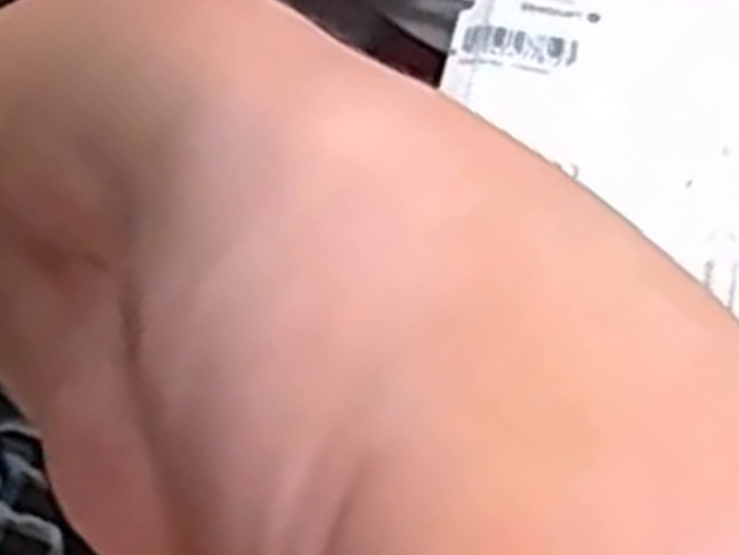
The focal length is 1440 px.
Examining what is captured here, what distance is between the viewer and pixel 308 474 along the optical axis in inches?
3.76

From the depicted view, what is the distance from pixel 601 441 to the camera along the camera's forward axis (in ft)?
0.306

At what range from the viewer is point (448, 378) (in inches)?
3.71

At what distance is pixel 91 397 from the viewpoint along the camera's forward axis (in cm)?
12.9

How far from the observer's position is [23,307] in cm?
14.5

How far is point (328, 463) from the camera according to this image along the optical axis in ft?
0.312

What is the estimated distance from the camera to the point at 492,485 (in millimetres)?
91

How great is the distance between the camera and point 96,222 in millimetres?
133

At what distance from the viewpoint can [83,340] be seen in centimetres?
13.1
